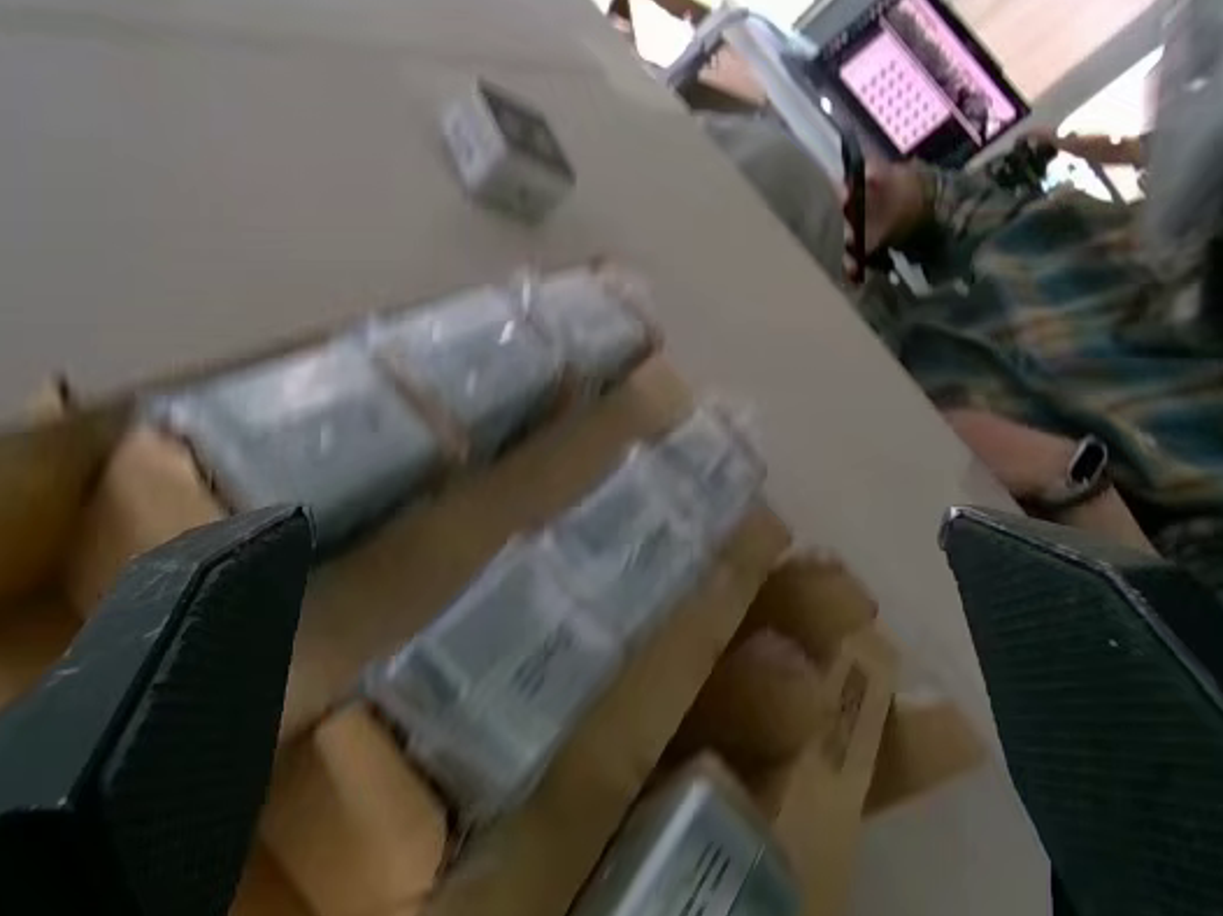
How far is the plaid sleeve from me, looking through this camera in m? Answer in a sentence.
It's about 0.892m away.

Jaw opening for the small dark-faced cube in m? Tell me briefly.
About 0.057m across.

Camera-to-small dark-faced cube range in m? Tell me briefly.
Maybe 0.336m.

